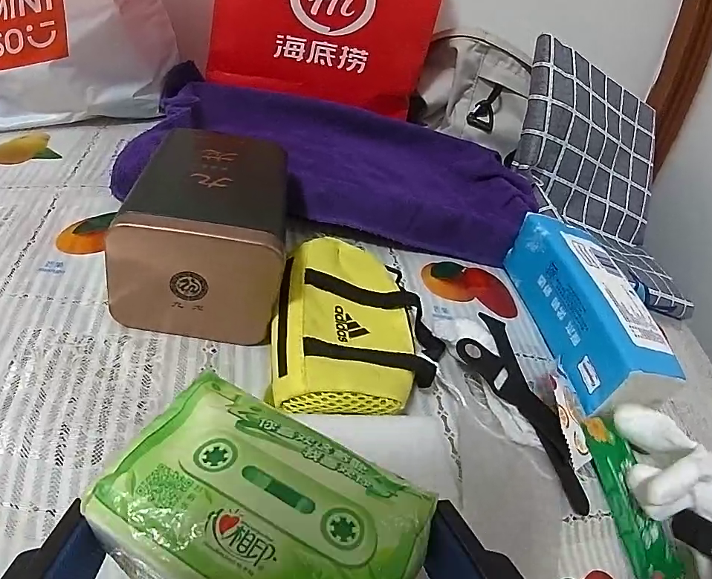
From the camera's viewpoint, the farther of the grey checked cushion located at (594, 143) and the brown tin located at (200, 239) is the grey checked cushion.
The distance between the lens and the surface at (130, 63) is 35.1 centimetres.
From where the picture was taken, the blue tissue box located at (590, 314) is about 27.8 centimetres away.
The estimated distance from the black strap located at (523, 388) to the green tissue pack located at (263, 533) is 20.5 centimetres.
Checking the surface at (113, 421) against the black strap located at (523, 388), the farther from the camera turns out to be the black strap located at (523, 388).
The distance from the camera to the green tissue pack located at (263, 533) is 8.2 centimetres.
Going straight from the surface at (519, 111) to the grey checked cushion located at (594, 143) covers 10.1 centimetres.
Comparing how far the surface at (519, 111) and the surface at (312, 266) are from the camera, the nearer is the surface at (312, 266).
